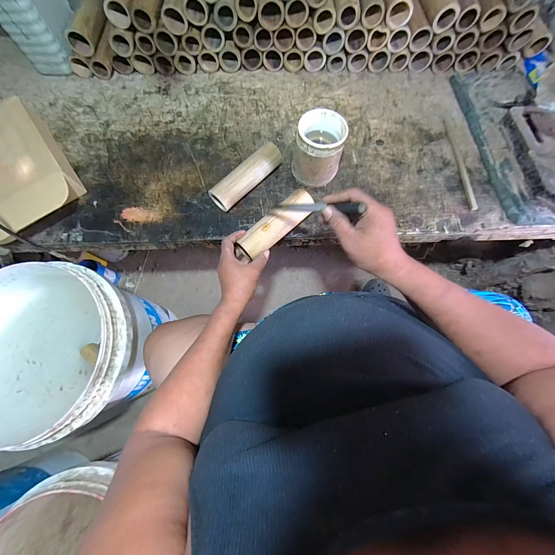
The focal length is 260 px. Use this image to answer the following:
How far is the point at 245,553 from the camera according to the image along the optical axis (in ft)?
0.537

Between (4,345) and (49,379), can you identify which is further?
(49,379)

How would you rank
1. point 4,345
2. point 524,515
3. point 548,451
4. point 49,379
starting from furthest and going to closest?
point 49,379 → point 4,345 → point 548,451 → point 524,515

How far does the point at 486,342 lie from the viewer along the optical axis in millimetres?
312

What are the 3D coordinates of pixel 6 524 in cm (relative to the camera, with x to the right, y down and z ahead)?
(-53.1, 48.6, 50.1)

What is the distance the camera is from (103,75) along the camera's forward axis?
0.696 m

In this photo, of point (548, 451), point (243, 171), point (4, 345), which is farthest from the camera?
point (4, 345)

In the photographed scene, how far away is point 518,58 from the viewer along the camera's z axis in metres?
0.684

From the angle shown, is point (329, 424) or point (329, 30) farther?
point (329, 30)

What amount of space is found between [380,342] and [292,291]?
29.85 inches

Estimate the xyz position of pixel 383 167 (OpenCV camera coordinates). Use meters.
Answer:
(0.251, -0.261, 0.605)

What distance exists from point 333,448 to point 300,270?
887 mm

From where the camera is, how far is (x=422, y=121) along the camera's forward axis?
2.147 feet

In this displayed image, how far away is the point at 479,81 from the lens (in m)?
0.693

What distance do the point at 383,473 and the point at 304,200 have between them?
1.438 feet

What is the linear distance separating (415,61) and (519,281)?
2.577 feet

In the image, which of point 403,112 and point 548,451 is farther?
point 403,112

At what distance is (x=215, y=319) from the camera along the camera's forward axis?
0.435 m

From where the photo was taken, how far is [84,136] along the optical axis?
25.63 inches

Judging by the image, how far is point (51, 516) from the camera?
61.7 cm

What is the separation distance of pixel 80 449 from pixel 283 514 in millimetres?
1172

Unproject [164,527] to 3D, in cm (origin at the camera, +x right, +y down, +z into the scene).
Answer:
(-8.8, 19.5, 19.9)

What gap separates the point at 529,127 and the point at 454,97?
0.202 metres
